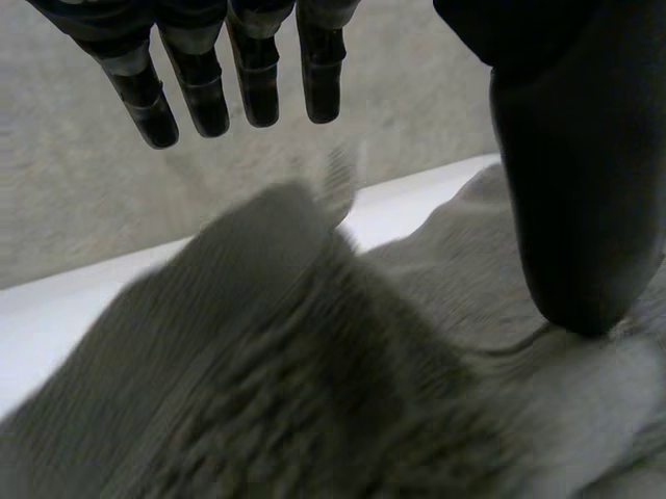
Query: Kindly provide the distance between the spot at pixel x=55, y=208 and the spot at pixel x=372, y=128. In millimetres, please. Number only.
Result: 510
Query: I'd like the distance from the camera to the spot at pixel x=96, y=171. In millimetres, please. Number only.
Result: 540
Query: Tell me the distance from the viewpoint to the spot at pixel x=377, y=71. In millimetres, please. Number only.
Result: 728
Query: Is the spot at pixel x=372, y=128 nearer the camera than the spot at pixel x=55, y=208, or is it the reverse?
Result: spot at pixel x=55, y=208
Query: Quick one: depth of the spot at pixel x=22, y=26, in millimetres? Number only.
Result: 480
Query: Now find how far the spot at pixel x=377, y=71 is from the spot at pixel x=96, y=171. In millimetres, please. Number only.
Result: 487
